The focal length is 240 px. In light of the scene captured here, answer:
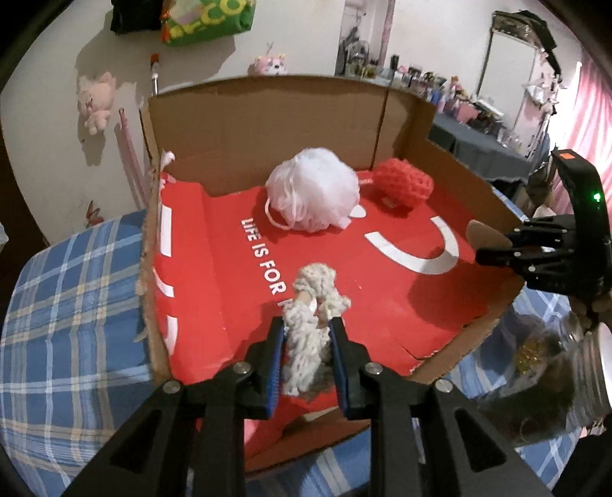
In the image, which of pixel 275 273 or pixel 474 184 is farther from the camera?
pixel 474 184

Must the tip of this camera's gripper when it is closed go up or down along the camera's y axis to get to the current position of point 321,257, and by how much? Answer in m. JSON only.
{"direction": "up", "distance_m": 0.042}

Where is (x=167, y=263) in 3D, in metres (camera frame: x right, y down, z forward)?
(-0.100, -0.001, 0.148)

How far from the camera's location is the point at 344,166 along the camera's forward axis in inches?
8.55

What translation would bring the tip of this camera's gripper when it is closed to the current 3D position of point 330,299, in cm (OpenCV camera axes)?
(1.4, -1.5, 0.4)

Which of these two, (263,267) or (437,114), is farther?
(437,114)

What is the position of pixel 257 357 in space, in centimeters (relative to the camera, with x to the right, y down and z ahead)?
(-1.9, 3.6, 8.5)

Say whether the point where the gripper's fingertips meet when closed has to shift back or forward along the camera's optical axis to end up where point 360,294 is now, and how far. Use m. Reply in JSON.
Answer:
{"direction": "forward", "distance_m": 0.058}

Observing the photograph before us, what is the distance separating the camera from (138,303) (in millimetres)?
163

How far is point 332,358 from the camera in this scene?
95 mm

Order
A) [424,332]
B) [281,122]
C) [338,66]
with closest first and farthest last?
1. [424,332]
2. [281,122]
3. [338,66]

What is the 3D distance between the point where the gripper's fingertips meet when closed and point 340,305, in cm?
2.4

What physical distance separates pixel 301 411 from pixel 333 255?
13.7cm

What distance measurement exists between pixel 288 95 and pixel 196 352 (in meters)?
0.25

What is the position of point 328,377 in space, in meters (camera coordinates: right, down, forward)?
(0.010, 0.050, 0.096)

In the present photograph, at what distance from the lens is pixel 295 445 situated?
9.4 cm

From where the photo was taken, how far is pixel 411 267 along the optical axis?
0.21 m

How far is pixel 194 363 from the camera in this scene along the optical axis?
0.12 meters

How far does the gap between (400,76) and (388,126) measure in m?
0.98

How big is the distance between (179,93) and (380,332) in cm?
27.5

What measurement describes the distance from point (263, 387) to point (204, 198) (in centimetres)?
21.7

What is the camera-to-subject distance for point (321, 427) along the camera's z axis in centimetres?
10.7

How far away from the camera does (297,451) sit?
0.287 feet

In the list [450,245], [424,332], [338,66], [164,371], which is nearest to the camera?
[164,371]

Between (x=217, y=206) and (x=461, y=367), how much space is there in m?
0.29

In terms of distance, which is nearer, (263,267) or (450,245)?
(263,267)

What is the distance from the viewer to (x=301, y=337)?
0.10 m
